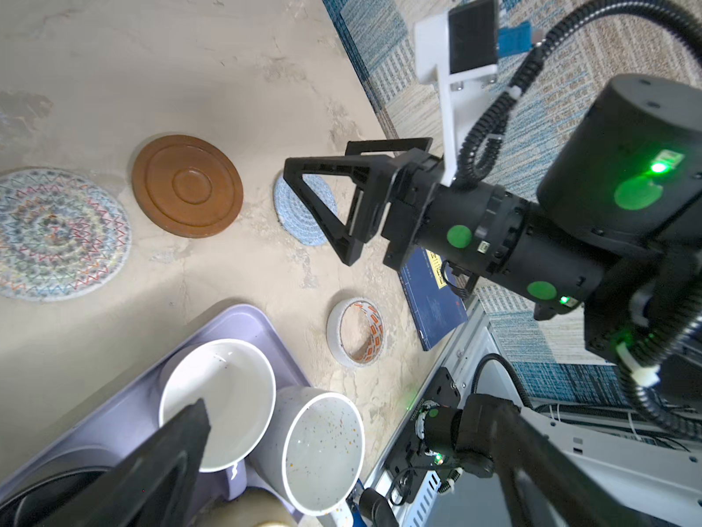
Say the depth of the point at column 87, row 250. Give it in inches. 10in.
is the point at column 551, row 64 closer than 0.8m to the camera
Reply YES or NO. YES.
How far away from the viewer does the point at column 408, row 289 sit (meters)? 0.52m.
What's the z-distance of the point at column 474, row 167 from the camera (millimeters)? 182mm.
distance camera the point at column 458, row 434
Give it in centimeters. 39cm.
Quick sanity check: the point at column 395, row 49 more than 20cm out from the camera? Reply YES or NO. YES.
